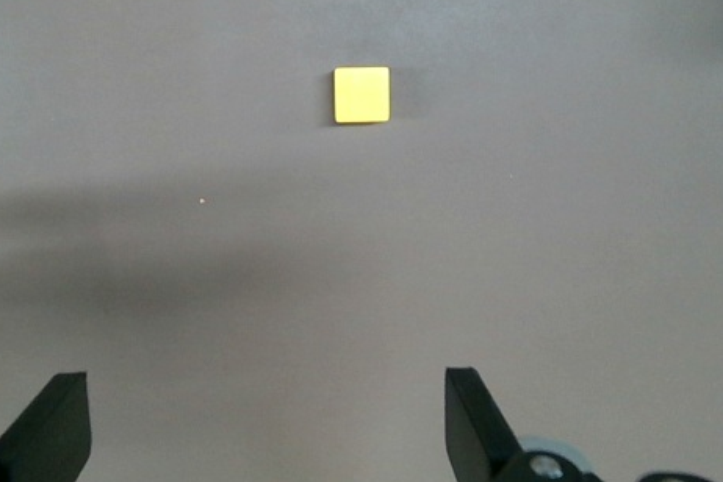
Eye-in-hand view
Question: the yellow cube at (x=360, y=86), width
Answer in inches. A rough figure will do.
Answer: 2

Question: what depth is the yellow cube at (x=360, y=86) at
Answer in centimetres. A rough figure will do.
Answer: 56

